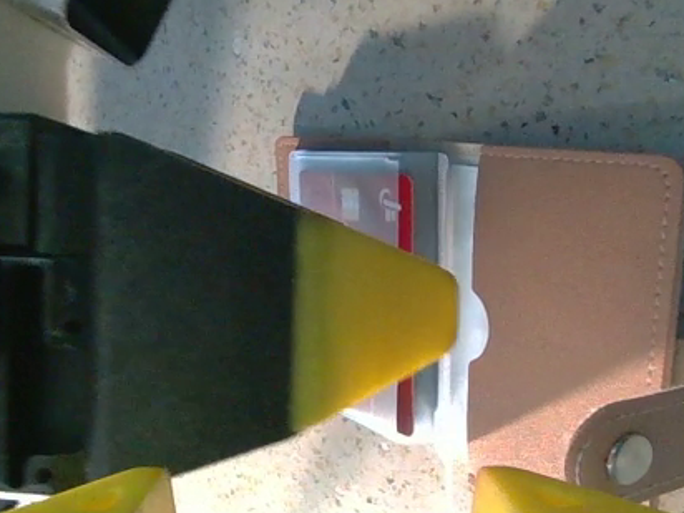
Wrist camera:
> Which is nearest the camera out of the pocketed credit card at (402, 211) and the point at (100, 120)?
The pocketed credit card at (402, 211)
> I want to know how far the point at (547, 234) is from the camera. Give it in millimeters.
Approximately 166 millimetres
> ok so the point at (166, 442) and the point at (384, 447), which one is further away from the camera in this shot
The point at (384, 447)
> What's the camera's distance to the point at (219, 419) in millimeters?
Approximately 101 millimetres
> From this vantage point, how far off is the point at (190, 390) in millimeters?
Approximately 101 millimetres
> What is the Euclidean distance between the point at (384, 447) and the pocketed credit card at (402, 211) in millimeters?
Approximately 97 millimetres
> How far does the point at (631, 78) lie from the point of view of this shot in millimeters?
Approximately 158 millimetres
